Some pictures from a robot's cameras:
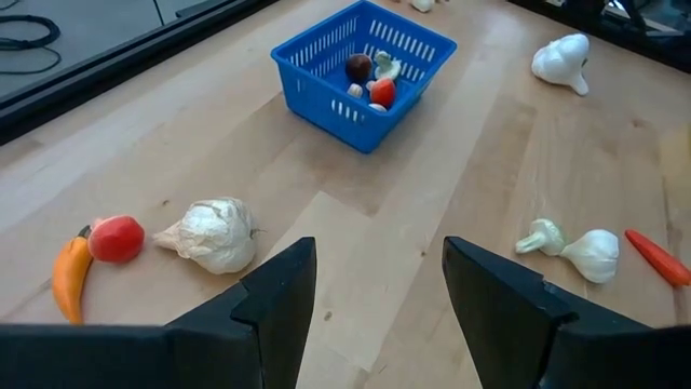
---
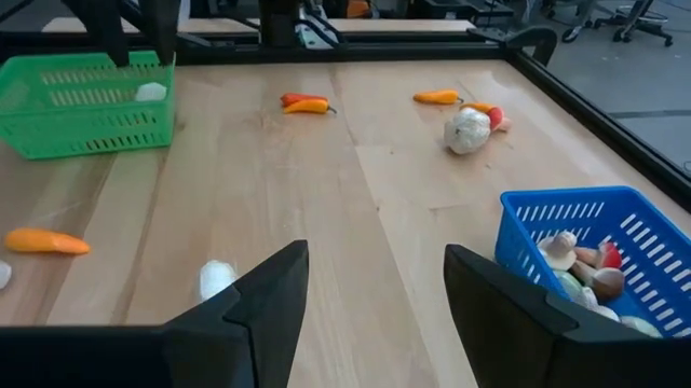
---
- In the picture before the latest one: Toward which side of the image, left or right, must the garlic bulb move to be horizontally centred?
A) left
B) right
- B
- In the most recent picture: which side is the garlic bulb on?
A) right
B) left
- A
